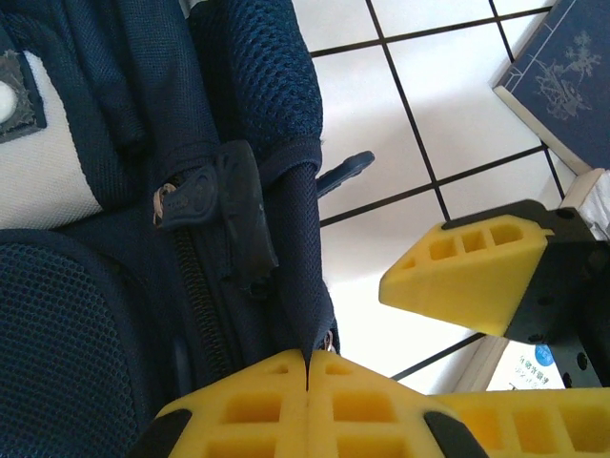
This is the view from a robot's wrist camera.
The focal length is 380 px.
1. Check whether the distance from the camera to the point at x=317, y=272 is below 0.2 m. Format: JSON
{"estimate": true}
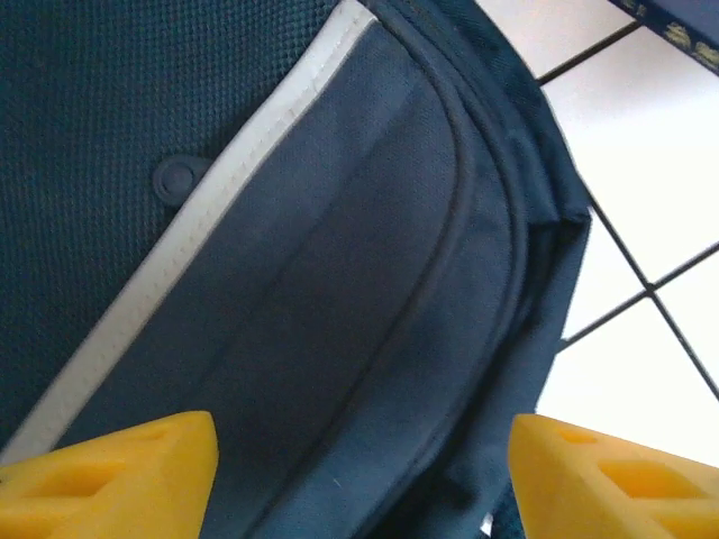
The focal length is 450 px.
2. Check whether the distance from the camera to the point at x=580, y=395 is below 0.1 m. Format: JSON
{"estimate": false}
